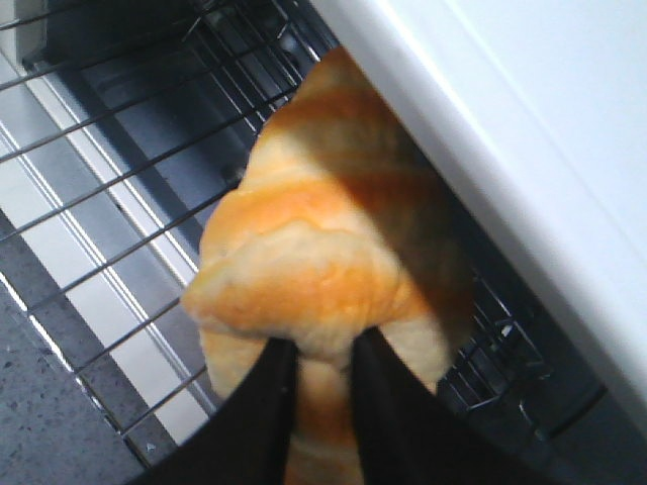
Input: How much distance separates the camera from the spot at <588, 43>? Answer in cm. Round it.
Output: 10 centimetres
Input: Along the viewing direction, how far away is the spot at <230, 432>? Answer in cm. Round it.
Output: 7 centimetres
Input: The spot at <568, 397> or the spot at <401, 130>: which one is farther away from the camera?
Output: the spot at <568, 397>
